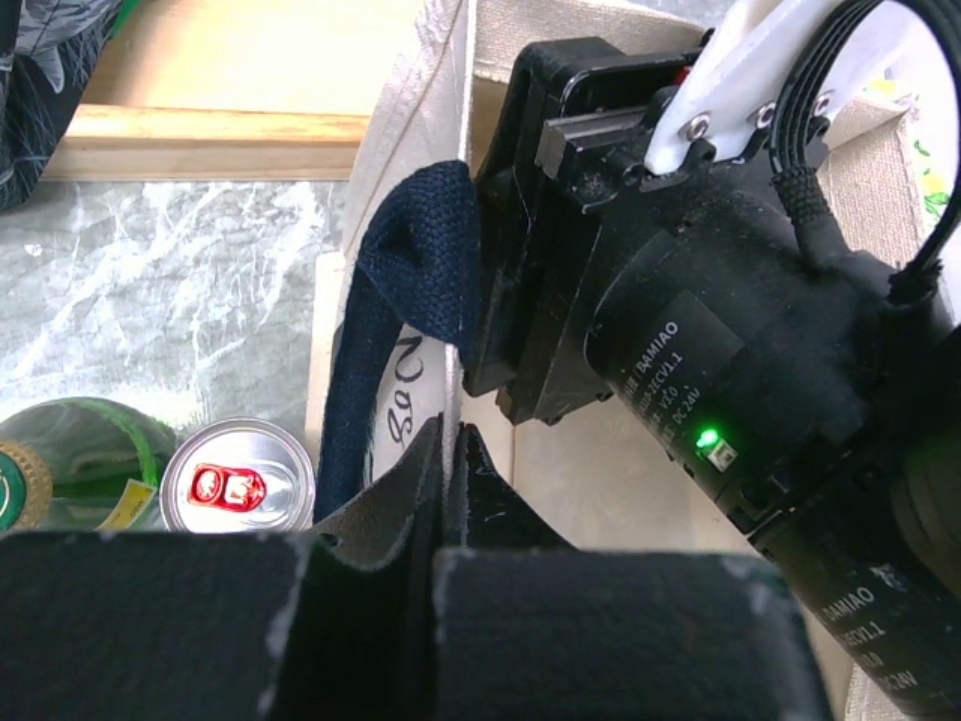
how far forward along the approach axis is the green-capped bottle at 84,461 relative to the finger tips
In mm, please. 13 millimeters along the approach axis.
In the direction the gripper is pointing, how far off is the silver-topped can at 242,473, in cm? 1.9 centimeters forward.
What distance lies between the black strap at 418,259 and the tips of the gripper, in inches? Around 2.0 inches to the black strap at 418,259.
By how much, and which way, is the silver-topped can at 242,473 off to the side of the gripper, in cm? It comes to 7.8 centimeters to the left.
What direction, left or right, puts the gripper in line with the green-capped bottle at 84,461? Looks like left.
